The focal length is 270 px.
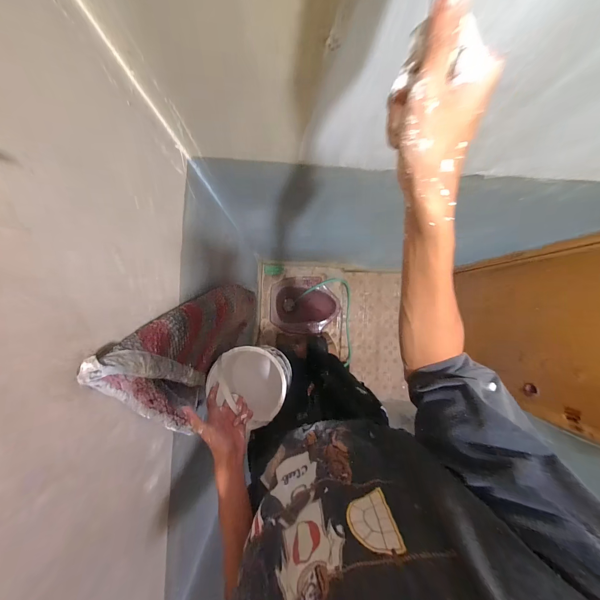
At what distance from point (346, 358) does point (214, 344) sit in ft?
5.120

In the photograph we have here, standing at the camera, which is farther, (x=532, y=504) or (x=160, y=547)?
(x=160, y=547)

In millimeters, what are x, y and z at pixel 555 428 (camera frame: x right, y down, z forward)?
(940, 471, 978)

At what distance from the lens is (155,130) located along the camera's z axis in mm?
425

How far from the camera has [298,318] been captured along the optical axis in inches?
73.56

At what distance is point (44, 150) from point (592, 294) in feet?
4.449

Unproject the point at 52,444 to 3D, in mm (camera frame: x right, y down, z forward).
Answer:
(-242, 142, 261)

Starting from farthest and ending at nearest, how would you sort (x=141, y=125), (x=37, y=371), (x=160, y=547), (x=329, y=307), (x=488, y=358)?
(x=329, y=307), (x=488, y=358), (x=160, y=547), (x=141, y=125), (x=37, y=371)

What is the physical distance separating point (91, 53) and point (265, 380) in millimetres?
723

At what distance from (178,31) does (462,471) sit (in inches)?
22.10

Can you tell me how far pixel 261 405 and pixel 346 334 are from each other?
131.3 centimetres

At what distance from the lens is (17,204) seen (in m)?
0.222

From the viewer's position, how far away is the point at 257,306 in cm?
180.8

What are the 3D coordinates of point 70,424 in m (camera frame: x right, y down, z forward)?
(-0.243, 0.132, 0.282)

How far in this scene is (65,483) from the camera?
10.82 inches

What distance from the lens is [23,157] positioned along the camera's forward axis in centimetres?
22.4

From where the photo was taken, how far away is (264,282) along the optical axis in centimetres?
182.9

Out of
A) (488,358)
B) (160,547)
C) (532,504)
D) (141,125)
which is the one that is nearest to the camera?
(532,504)

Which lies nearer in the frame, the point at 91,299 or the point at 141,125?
the point at 91,299

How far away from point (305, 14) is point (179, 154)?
1.104ft

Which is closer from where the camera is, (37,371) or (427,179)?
(427,179)

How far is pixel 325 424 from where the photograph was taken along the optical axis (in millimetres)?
449

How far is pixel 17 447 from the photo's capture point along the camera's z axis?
0.225 metres
